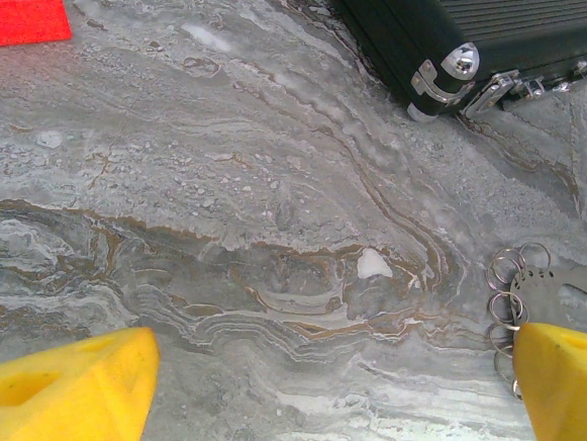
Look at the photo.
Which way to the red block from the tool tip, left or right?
Left
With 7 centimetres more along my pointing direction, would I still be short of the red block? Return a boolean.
True
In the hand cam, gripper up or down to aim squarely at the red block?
Up
